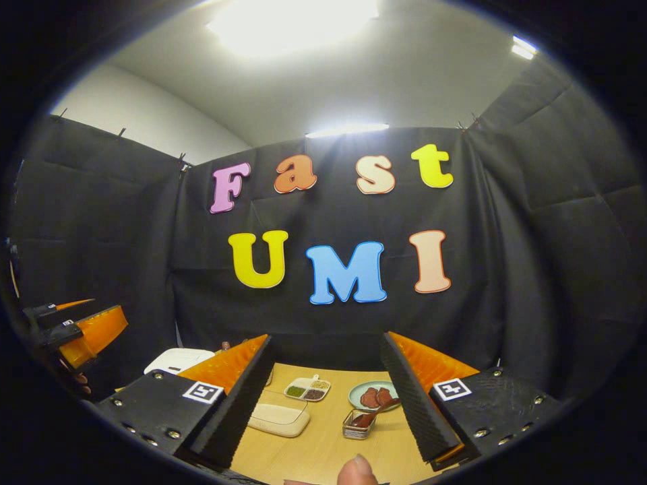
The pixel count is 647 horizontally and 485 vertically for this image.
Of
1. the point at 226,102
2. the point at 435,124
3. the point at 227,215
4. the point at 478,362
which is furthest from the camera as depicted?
the point at 435,124

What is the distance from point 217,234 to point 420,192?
1.062m

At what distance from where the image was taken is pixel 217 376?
79mm

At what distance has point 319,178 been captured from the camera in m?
1.032

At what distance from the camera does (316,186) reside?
102.7cm

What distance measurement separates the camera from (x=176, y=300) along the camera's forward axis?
1.007 meters

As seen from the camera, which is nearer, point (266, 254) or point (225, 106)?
point (266, 254)

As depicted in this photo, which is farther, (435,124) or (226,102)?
(435,124)

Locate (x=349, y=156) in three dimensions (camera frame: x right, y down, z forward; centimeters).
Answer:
(13.3, -50.5, 103.4)

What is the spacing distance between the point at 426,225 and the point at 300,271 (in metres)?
0.617

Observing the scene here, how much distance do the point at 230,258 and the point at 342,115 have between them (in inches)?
102.36

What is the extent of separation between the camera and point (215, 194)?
112.2 centimetres

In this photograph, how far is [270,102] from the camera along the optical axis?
2.182 m

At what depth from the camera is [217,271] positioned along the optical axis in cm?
102.9

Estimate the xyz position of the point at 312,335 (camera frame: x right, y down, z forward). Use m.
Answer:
(-0.053, 0.491, 0.919)

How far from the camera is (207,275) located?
1028 mm

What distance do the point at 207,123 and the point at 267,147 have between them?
7.025 ft

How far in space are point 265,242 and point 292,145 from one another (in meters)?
0.650

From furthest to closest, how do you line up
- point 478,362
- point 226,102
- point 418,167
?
point 226,102, point 418,167, point 478,362

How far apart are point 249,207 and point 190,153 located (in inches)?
77.02

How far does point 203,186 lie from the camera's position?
3.825ft

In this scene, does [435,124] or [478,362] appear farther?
[435,124]

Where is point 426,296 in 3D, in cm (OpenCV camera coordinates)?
(43.9, 25.6, 81.8)
